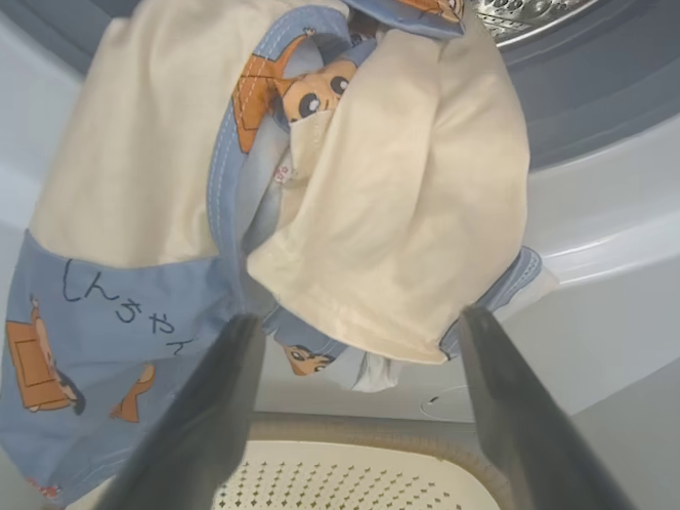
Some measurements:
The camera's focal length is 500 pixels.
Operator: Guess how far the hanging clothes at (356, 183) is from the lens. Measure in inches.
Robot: 7.3
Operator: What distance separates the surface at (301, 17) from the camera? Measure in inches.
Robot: 7.4
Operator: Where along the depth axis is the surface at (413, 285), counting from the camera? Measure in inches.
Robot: 8.6
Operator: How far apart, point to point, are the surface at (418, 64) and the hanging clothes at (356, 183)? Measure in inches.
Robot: 2.4
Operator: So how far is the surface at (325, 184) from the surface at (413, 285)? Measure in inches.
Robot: 2.6
